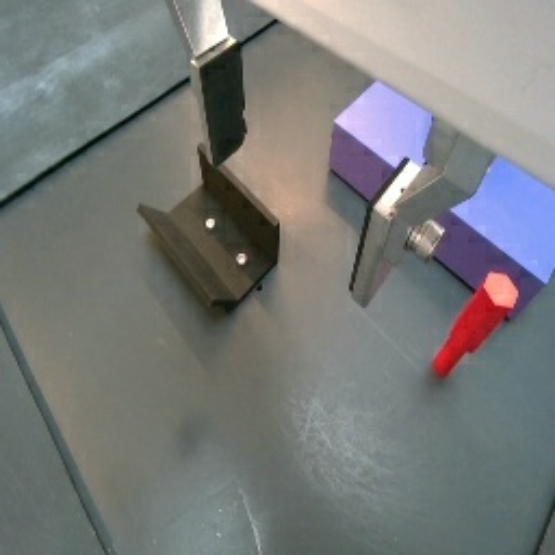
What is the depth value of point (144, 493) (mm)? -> Point (144, 493) lies at roughly 263 millimetres from the camera.
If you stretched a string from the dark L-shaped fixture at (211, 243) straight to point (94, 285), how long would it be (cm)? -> distance from the dark L-shaped fixture at (211, 243) to point (94, 285) is roughly 12.3 centimetres
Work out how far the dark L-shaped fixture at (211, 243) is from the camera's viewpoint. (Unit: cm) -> Along the camera's viewing axis, the dark L-shaped fixture at (211, 243) is 35.8 centimetres out.
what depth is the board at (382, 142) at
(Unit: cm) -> The range from the camera to the board at (382, 142) is 35.4 centimetres.
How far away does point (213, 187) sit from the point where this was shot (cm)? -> Point (213, 187) has a depth from the camera of 37.6 centimetres.
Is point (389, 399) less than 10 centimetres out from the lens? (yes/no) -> no
